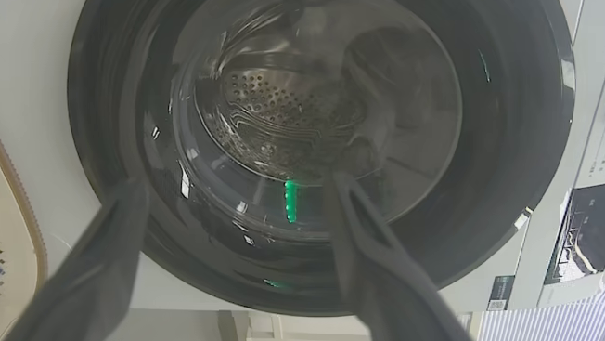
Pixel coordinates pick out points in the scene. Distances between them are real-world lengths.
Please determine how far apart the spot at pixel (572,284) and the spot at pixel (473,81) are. 33.8 centimeters
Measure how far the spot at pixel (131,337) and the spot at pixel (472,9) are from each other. 102.1 centimeters
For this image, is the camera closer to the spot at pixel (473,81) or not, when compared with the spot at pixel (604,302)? yes
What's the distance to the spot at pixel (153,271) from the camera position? 60.6 centimeters
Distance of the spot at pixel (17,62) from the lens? 43.8 centimeters
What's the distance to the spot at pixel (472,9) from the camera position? 39.5 centimeters
